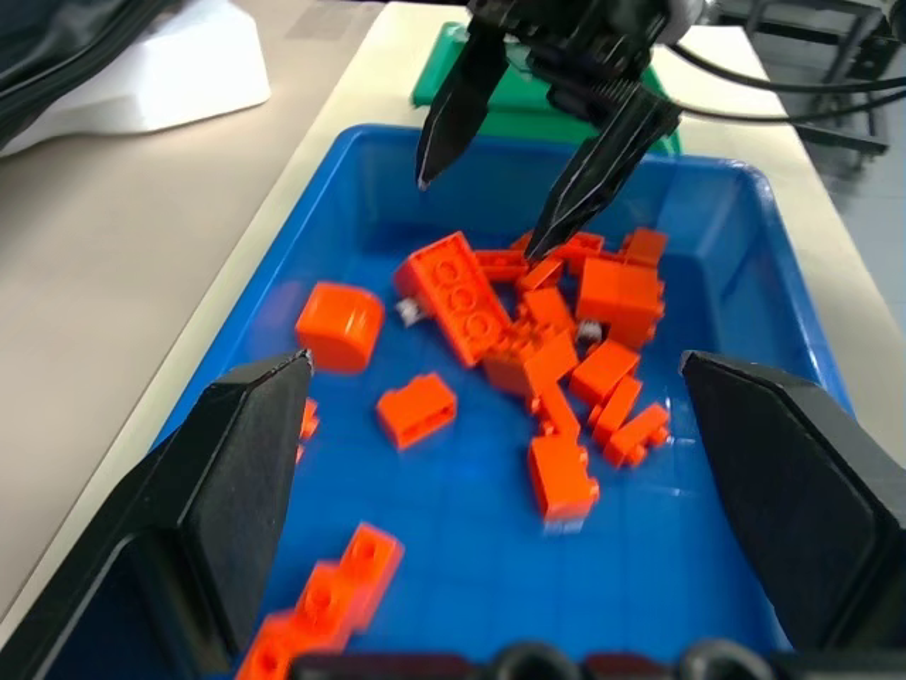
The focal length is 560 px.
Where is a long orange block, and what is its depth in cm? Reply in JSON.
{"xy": [592, 383], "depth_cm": 24.6}
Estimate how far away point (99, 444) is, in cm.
24.1
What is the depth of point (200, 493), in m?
0.060
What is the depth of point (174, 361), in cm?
27.1
